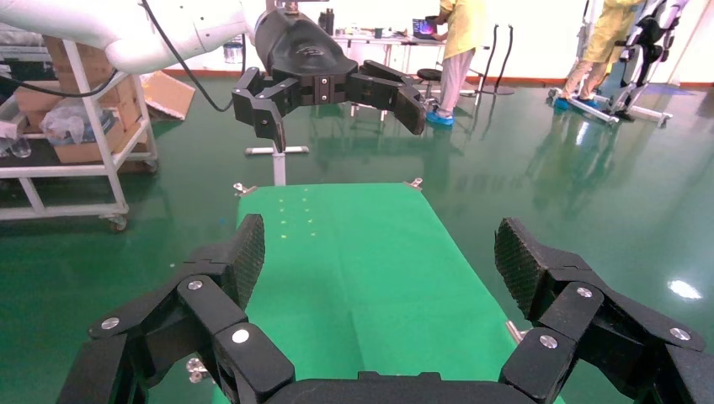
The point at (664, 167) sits 3.06m from the camera.
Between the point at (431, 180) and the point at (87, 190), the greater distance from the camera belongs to the point at (431, 180).
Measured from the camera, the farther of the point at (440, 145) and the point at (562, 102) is the point at (562, 102).
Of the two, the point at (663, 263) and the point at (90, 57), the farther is the point at (663, 263).
